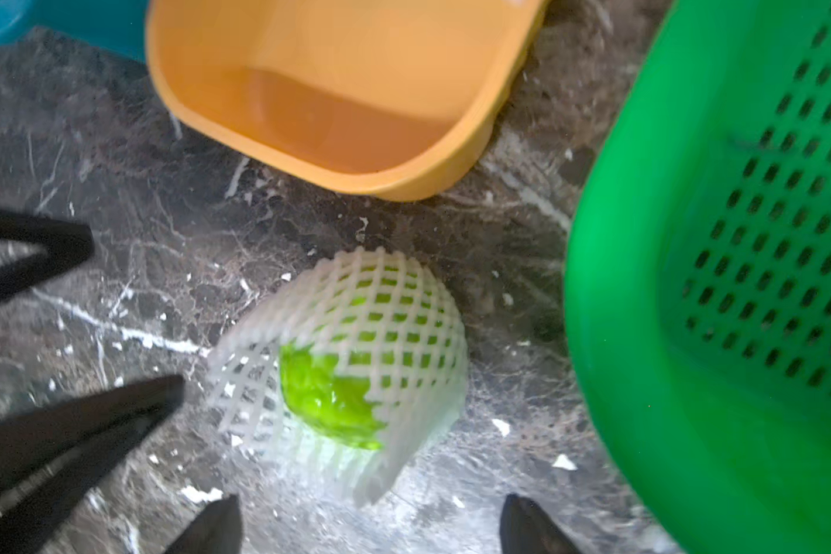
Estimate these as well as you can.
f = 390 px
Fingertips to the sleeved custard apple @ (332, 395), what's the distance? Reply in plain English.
I estimate 1.6 inches.
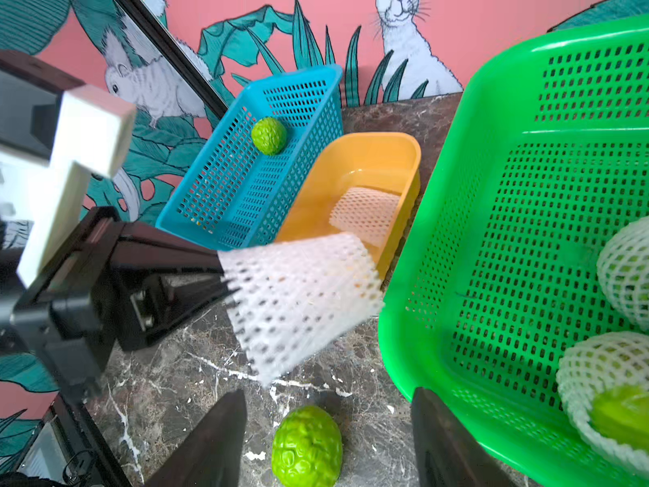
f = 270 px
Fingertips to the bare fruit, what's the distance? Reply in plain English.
I estimate 7.9 inches.
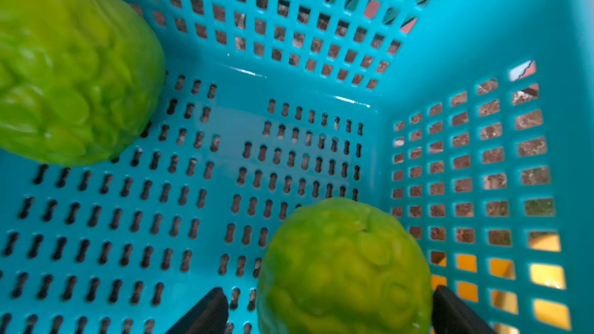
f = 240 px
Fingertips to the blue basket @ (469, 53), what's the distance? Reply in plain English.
I estimate 4.9 inches.
